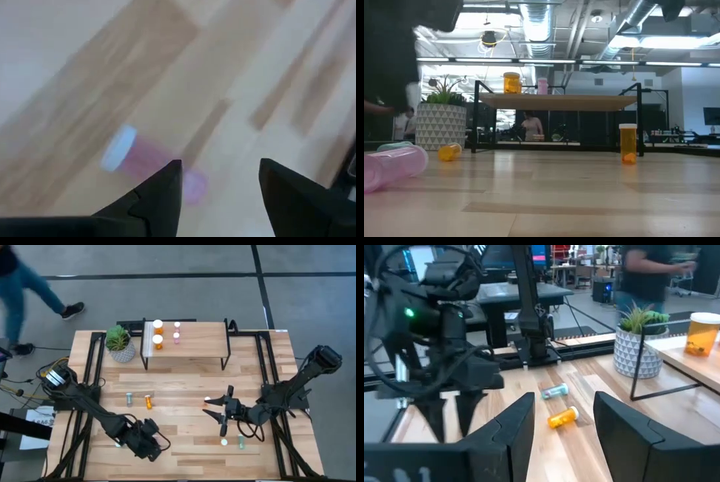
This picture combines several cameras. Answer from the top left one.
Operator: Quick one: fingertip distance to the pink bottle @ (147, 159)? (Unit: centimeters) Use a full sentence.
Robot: The pink bottle @ (147, 159) lies roughly 7.0 centimeters from the fingertips.
